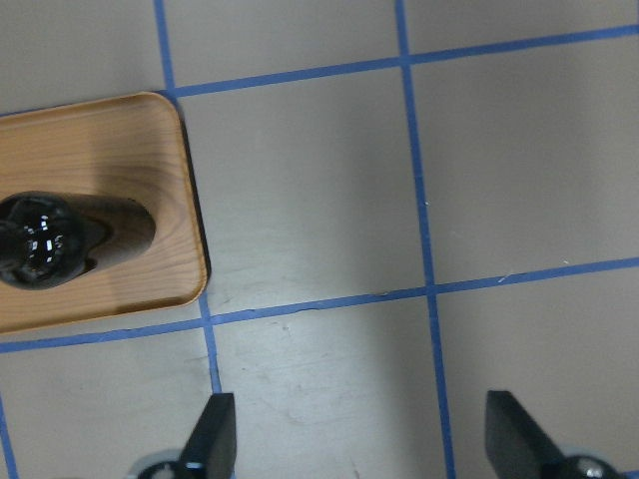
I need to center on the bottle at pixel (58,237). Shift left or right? left
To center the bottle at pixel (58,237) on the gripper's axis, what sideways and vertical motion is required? 19.4 centimeters left and 4.4 centimeters up
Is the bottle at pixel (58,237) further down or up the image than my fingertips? up
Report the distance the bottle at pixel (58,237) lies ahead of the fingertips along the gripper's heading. 16.2 centimeters
